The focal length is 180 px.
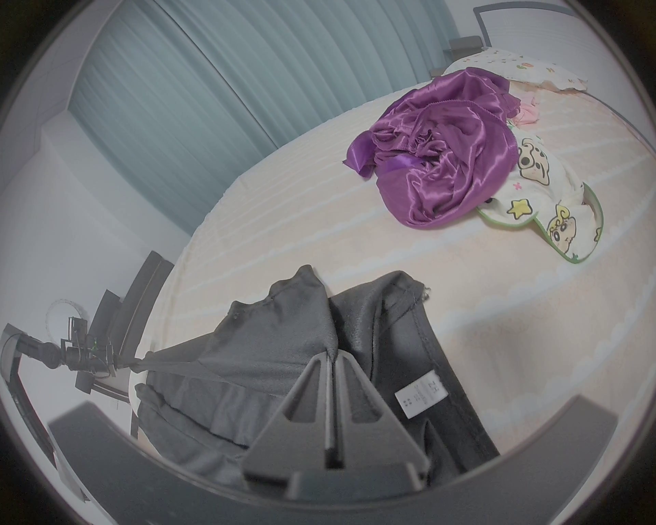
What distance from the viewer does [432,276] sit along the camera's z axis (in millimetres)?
140

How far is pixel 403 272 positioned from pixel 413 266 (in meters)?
0.02

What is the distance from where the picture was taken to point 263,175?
680 mm

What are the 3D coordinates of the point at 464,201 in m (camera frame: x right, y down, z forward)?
(0.119, -0.053, 0.126)

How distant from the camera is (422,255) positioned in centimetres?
15.5

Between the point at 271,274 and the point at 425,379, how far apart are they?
0.22 meters

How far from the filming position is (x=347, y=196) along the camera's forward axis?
0.27m

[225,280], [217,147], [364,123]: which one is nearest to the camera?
[225,280]

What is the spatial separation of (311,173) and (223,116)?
53.70 inches

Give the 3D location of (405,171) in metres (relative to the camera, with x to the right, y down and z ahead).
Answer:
(0.091, -0.106, 0.184)

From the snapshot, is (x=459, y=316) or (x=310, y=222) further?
(x=310, y=222)

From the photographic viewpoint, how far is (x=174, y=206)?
5.440 feet

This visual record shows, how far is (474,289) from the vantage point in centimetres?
11.5

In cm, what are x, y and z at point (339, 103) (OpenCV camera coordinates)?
(8.8, -114.2, 100.3)

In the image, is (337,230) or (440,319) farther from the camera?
(337,230)

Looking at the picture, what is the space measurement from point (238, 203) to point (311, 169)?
34.5cm

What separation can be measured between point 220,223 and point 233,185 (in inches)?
25.20

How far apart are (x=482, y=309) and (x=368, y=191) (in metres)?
0.21

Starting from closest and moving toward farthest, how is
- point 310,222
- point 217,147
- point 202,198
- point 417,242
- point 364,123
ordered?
point 417,242 → point 310,222 → point 364,123 → point 217,147 → point 202,198

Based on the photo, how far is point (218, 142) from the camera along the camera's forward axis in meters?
1.18

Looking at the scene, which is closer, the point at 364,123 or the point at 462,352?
the point at 462,352

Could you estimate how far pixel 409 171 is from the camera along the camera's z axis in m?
0.18

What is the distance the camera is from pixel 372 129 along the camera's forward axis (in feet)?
0.81
